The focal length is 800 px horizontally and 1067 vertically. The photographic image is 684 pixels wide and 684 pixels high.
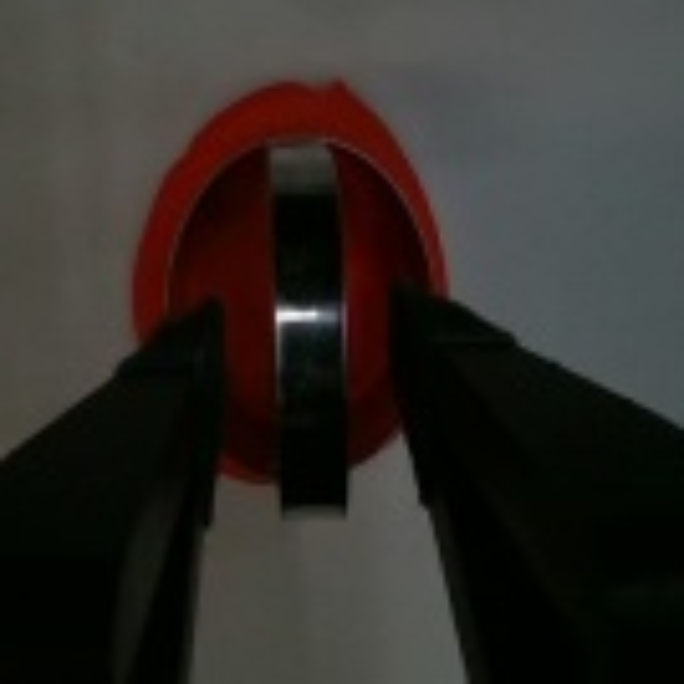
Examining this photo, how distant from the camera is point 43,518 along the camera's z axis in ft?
0.26

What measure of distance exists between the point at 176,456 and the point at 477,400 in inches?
1.50

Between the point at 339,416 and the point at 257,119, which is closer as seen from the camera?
the point at 339,416

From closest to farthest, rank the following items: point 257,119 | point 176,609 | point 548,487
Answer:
point 548,487, point 176,609, point 257,119

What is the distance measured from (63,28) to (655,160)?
163 mm

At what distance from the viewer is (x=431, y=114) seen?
0.708ft

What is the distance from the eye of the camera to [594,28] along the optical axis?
0.711 ft

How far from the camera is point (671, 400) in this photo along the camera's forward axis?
0.24 meters

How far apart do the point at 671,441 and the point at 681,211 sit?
153 millimetres

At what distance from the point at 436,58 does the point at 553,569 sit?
147 mm

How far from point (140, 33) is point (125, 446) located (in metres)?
0.13

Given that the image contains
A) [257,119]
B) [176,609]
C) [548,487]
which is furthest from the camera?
[257,119]

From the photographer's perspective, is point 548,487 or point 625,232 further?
point 625,232

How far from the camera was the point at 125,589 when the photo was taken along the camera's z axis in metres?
0.07

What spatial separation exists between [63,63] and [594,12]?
14.3cm

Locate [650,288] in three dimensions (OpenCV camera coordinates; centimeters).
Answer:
(8.6, -1.2, 23.2)

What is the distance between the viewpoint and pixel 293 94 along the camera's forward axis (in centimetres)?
20.8

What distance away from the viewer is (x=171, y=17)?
203mm

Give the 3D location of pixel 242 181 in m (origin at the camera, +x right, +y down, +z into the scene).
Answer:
(-0.026, -0.031, 0.206)

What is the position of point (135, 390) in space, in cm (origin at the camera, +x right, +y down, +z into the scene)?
(-2.7, 0.5, 10.5)

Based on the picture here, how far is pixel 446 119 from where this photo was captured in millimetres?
217

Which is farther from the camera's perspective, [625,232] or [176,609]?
[625,232]

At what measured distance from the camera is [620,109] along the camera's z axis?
0.22 m
